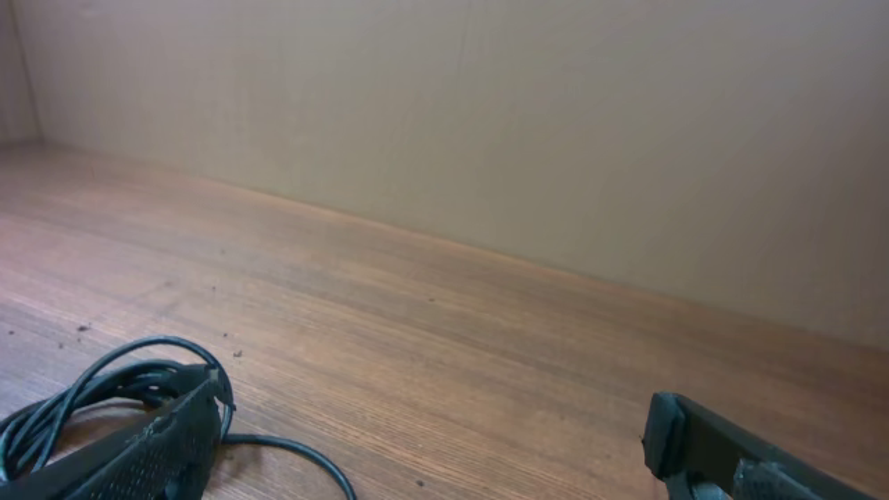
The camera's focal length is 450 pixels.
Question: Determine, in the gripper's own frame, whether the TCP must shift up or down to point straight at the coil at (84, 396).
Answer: down

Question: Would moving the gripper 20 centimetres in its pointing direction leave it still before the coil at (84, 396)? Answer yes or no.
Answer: no

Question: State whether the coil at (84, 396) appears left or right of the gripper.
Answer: left

